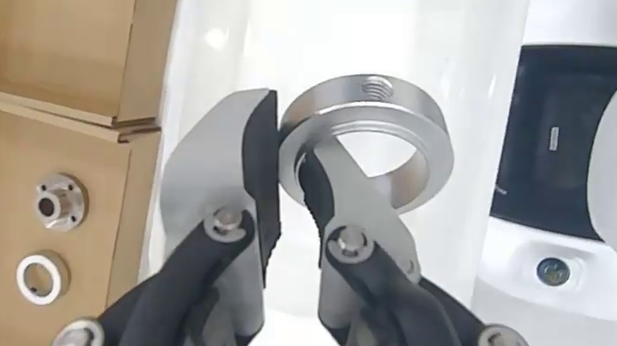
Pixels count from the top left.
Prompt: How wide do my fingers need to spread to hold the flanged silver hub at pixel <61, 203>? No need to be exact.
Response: 48 mm

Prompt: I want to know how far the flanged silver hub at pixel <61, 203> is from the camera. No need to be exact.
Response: 385 mm

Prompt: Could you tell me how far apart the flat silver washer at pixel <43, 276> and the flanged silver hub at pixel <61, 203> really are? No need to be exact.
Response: 92 mm

